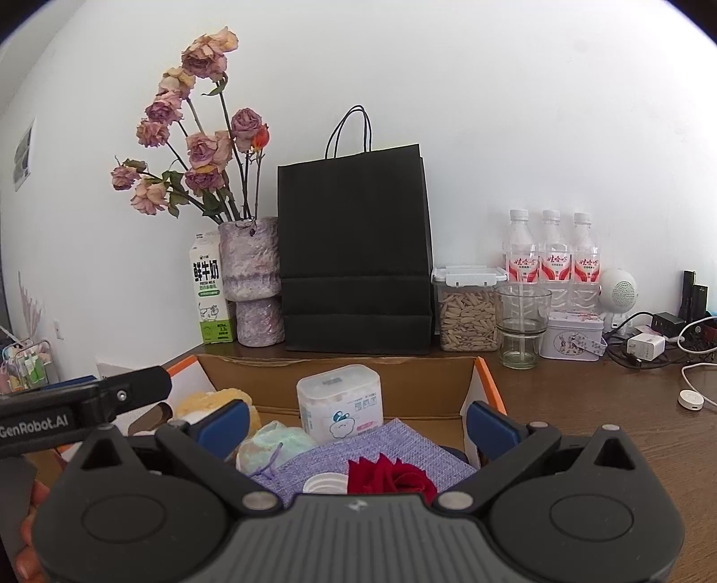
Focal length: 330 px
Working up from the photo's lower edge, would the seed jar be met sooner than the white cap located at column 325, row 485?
No

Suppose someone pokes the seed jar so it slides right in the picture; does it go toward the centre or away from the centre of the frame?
Away from the centre

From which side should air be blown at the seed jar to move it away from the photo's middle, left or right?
Left

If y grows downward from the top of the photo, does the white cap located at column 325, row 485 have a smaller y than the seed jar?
No

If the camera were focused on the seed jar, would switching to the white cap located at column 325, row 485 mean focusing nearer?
Yes

